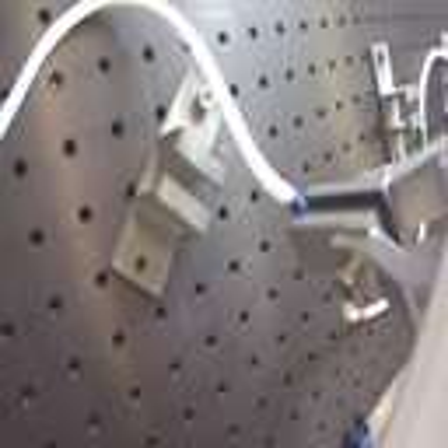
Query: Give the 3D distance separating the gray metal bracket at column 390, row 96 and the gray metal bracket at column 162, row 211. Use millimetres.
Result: 235 millimeters
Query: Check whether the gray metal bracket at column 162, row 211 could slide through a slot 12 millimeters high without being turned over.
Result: nope
